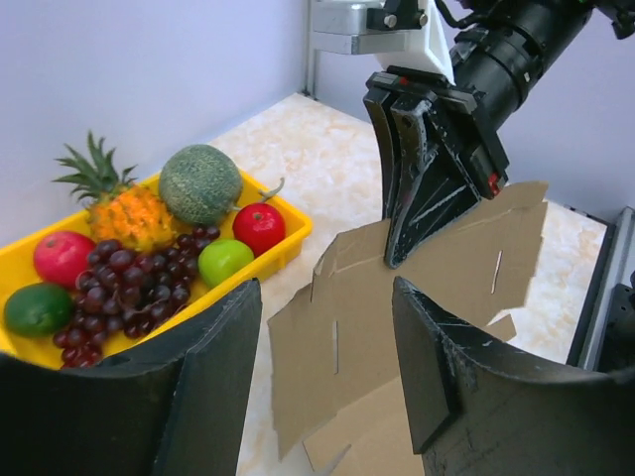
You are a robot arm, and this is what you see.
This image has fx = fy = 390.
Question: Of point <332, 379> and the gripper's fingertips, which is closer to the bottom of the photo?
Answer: Point <332, 379>.

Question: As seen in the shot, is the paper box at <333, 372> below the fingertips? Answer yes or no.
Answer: Yes.

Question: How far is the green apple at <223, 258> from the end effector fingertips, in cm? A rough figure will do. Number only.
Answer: 36

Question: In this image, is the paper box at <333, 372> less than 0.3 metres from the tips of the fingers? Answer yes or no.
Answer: Yes.

